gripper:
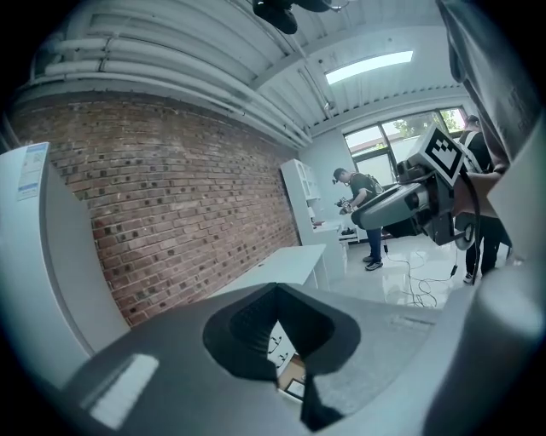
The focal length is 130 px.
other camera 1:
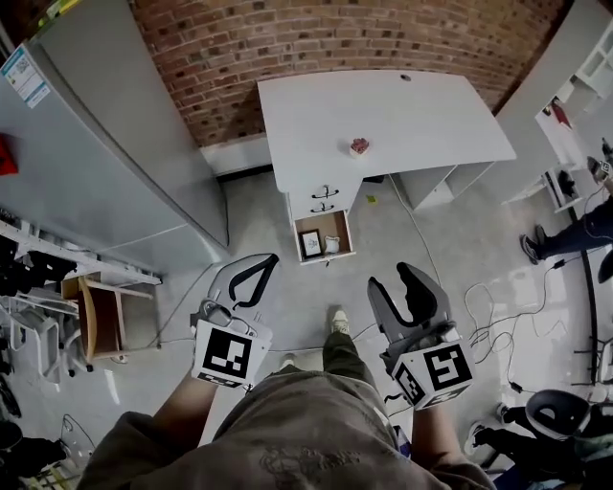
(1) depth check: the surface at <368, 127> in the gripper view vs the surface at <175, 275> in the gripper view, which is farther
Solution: The surface at <368, 127> in the gripper view is farther.
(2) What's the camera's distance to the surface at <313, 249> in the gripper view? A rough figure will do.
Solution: The surface at <313, 249> in the gripper view sits about 4 feet away.
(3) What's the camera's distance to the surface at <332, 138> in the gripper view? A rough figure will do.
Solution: I'd say 8 feet.
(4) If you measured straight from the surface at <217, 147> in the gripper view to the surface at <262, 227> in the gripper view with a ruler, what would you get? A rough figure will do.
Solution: About 3 feet.
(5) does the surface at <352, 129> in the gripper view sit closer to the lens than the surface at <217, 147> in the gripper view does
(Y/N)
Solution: N
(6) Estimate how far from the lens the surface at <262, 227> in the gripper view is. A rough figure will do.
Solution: Roughly 5 feet from the viewpoint.
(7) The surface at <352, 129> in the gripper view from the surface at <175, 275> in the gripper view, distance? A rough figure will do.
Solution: Straight line: 13 feet.
